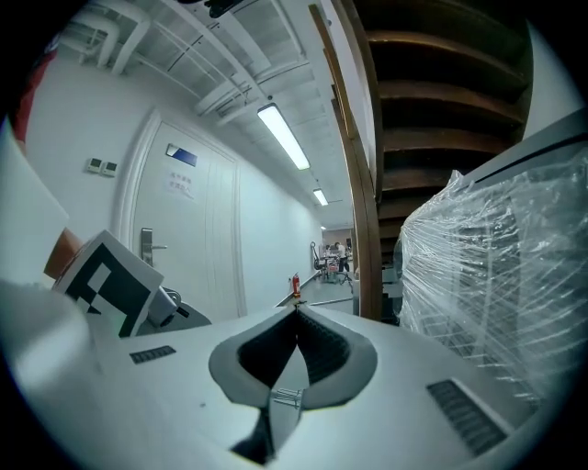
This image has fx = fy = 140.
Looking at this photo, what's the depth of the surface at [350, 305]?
~7.4 ft.
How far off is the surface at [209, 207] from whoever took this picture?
~4.2 ft.
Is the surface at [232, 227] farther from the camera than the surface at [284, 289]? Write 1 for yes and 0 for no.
0
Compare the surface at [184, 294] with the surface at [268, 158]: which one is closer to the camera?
The surface at [184, 294].
